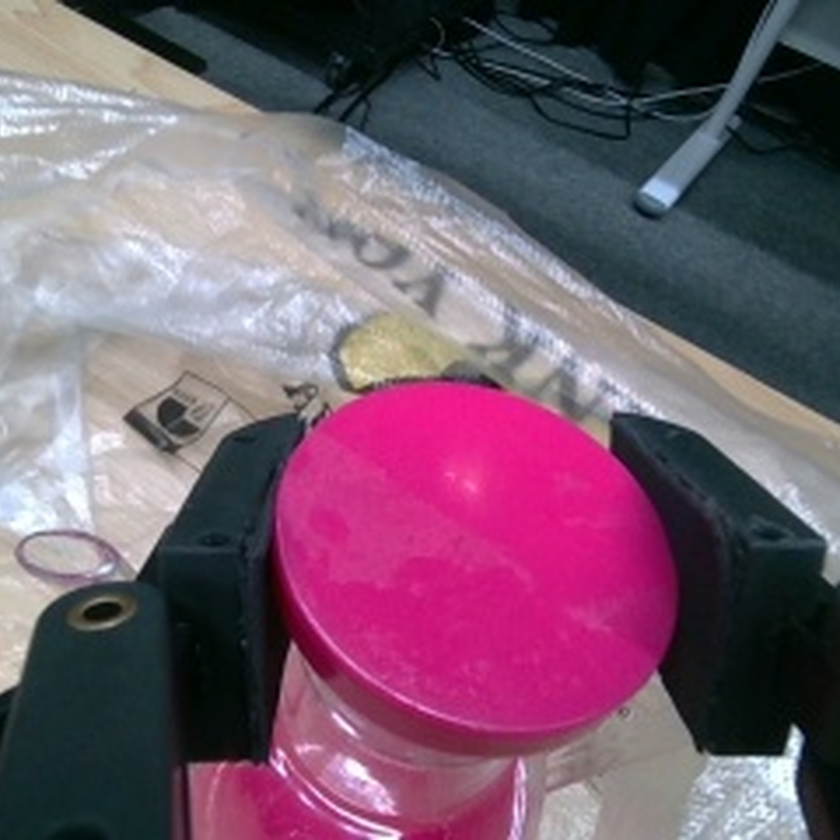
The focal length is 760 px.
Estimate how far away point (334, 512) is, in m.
0.08
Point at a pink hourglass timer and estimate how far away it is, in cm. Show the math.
Position in the image: (477, 579)
Edge pixels: (277, 591), (629, 697)
Size in the image = √((629 − 277)² + (697 − 591)²) = 368 px
Real size ≈ 3.4 cm
Depth = focal length × real size / size in the image = 760 × 3.4 / 368 = 7.0 cm
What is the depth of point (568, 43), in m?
1.89
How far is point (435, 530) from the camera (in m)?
0.08
